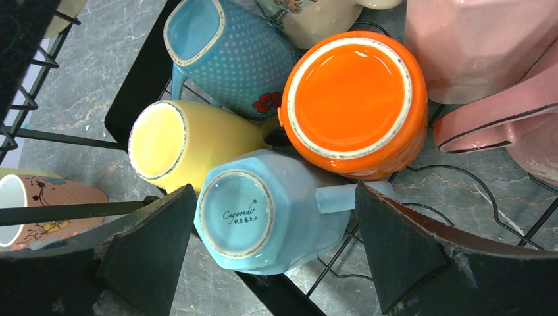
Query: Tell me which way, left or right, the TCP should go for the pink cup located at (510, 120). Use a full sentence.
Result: Relative to the end effector, the pink cup located at (510, 120) falls on the right.
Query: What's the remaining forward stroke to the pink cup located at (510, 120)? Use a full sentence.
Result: The forward distance from the fingertips along the gripper's axis to the pink cup located at (510, 120) is 1.5 cm.
